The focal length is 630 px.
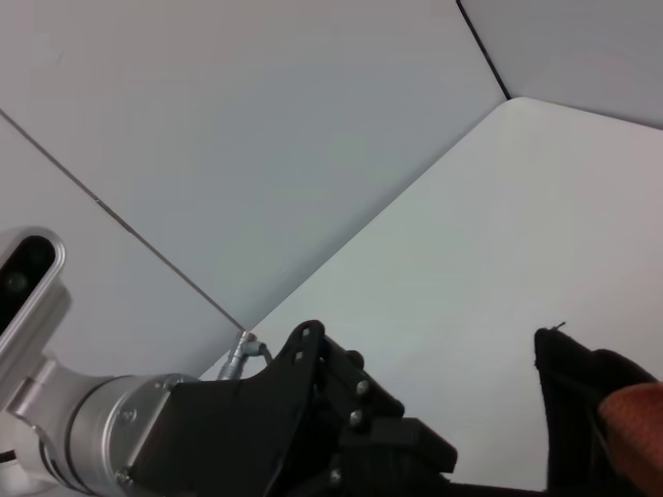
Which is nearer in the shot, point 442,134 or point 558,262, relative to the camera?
point 558,262

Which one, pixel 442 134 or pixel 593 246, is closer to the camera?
pixel 593 246

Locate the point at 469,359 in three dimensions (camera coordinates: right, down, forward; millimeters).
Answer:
(104, 87, 499)

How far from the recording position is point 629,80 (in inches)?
22.21

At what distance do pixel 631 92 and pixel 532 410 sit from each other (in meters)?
0.316

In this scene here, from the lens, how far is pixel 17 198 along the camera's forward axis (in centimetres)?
58.6

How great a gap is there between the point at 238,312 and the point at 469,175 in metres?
0.303

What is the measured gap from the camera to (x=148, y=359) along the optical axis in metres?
0.707

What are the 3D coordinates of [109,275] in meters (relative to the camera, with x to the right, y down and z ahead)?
(-0.236, 0.027, 0.651)

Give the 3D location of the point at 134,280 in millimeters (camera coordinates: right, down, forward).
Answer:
(-215, 32, 664)

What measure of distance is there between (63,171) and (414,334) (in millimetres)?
358

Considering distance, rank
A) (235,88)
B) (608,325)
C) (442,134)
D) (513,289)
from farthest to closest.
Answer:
(442,134), (235,88), (513,289), (608,325)

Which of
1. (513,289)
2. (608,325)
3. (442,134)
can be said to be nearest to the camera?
(608,325)

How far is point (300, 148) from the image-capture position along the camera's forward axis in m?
0.681

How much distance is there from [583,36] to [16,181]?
0.533m

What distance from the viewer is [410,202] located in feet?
2.329

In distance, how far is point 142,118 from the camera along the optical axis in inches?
23.69

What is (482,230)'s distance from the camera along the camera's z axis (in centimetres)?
60.1

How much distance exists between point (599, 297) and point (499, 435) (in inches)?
5.01

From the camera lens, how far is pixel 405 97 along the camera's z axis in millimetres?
709

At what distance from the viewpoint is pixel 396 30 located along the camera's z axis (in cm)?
67.3

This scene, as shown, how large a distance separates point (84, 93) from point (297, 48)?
0.209 metres

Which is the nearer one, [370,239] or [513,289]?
[513,289]
